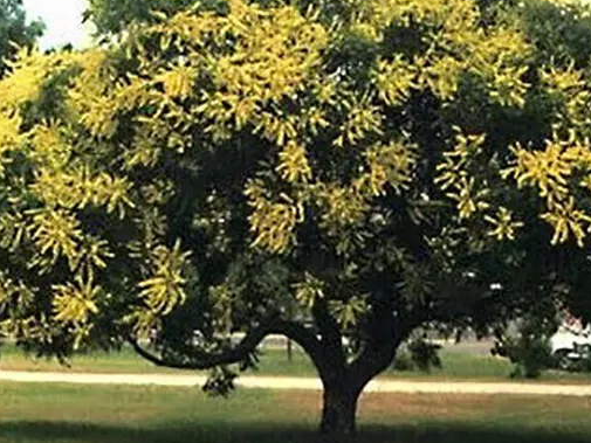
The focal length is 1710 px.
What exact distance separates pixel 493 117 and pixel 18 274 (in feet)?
17.6

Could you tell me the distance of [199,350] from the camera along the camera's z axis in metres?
19.8

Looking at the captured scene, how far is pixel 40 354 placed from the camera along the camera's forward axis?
19.5 m

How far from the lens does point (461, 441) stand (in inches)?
830

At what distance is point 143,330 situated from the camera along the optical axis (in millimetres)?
18071

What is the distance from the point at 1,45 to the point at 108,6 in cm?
4342

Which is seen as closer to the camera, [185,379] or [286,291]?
[286,291]

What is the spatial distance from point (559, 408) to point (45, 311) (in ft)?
38.1

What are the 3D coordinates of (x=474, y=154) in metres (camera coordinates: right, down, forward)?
(1.85, -0.69, 17.55)

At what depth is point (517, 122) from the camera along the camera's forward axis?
695 inches

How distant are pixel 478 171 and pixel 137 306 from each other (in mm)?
3820

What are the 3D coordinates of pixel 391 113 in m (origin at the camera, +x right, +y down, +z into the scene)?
(1.02, -1.15, 18.19)

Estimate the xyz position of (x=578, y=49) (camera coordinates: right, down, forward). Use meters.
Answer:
(3.08, -1.87, 18.48)

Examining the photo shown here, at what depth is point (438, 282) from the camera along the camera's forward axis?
1803 centimetres

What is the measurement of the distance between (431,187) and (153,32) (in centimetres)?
342

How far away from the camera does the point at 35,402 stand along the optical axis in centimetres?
2638

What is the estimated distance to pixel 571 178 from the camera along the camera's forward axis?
17.2 meters

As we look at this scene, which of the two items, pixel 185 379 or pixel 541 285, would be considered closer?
pixel 541 285

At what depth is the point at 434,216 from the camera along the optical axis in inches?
717

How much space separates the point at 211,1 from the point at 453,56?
104 inches
